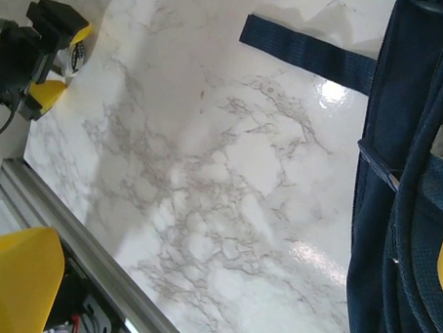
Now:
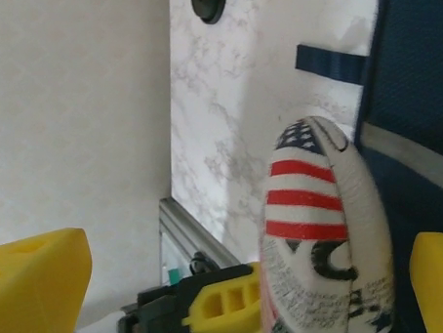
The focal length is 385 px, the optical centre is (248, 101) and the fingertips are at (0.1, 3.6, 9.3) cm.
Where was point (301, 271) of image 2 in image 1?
out of view
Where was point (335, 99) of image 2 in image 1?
[283, 86]
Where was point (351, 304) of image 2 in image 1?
out of view
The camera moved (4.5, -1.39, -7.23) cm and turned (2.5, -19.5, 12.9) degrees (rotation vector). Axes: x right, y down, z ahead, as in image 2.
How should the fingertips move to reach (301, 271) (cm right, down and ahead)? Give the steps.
Same point in image 1: out of view, so can't triangulate
Depth ≈ 8.8 cm
Right of the camera = (x - centre x) × depth / focal length = (301 - 248) × 8.8 / 385 = 1.2 cm
Down from the camera = (y - centre y) × depth / focal length = (271 - 101) × 8.8 / 385 = 3.9 cm
Offset = (right, down, depth) - fingertips = (1.2, 3.9, 8.8) - (0.1, 3.6, 9.3) = (1.1, 0.3, -0.5) cm
If I closed now, would that point be between the fingertips? yes
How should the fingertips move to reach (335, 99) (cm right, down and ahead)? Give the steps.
Same point in image 1: (283, 86)
Lens distortion: small
With the camera's turn undone = (283, 86) rotated by (-2.5, 19.5, -12.9) degrees = (421, 78)
Shift in x = 421 - 335 = 86 px
Pixels from centre = 421 - 248 = 173 px
Depth = (focal length × move right - pixels from centre × move ahead) / shift = (385 × 4.5 - 173 × (-7.23)) / 86 = (1732.5 - (-1250.79)) / 86 = 2983.29 / 86 = 34.7 cm
Right of the camera = (x - centre x) × depth / focal length = (335 - 248) × 34.7 / 385 = 7.8 cm
Down from the camera = (y - centre y) × depth / focal length = (99 - 101) × 34.7 / 385 = -0.2 cm
Offset = (right, down, depth) - fingertips = (7.8, -0.2, 34.7) - (0.1, 3.6, 9.3) = (7.7, -3.8, 25.4) cm
If I closed now, would that point be between the fingertips? no
